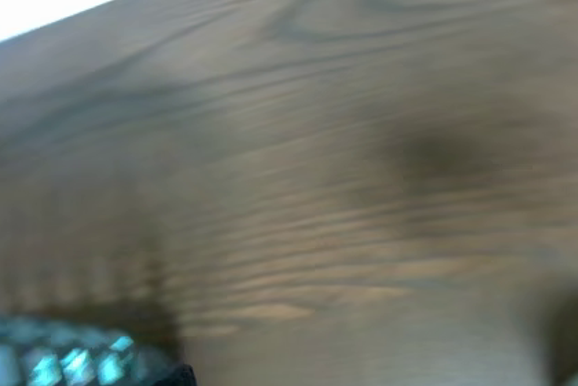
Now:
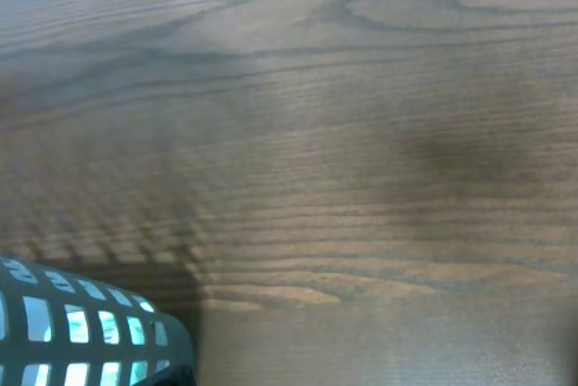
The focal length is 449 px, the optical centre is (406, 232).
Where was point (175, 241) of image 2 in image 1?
[149, 275]
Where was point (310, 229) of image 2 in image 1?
[277, 245]
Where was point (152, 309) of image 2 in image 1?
[130, 342]
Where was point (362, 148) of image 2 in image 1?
[319, 159]
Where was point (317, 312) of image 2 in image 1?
[293, 326]
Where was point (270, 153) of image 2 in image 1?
[231, 176]
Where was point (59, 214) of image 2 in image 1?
[33, 263]
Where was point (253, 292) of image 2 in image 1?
[230, 315]
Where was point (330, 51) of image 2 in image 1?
[278, 68]
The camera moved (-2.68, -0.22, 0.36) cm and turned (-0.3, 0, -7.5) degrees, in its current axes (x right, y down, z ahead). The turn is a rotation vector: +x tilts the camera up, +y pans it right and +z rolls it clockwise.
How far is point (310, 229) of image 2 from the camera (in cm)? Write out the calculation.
Match in image 1: (277, 245)
Lens distortion: small
Corrected for the turn = (277, 245) rotated by (0.3, 0, 7.5) degrees = (277, 226)
Parallax in x = 277 - 310 = -33 px
Pixels from centre = 277 - 406 = -129 px
Depth = (focal length × move right - pixels from centre × move ahead) / parallax = (449 × (-2.68) - (-129) × 0.36) / (-33) = (-1203.32 - (-46.44)) / (-33) = -1156.88 / (-33) = 35.1 cm
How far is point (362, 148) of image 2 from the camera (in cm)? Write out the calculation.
Match in image 1: (319, 159)
Lens distortion: small
Corrected for the turn = (319, 159) rotated by (0.3, 0, 7.5) degrees = (329, 146)
Parallax in x = 329 - 362 = -33 px
Pixels from centre = 329 - 406 = -77 px
Depth = (focal length × move right - pixels from centre × move ahead) / parallax = (449 × (-2.68) - (-77) × 0.36) / (-33) = (-1203.32 - (-27.72)) / (-33) = -1175.6 / (-33) = 35.6 cm
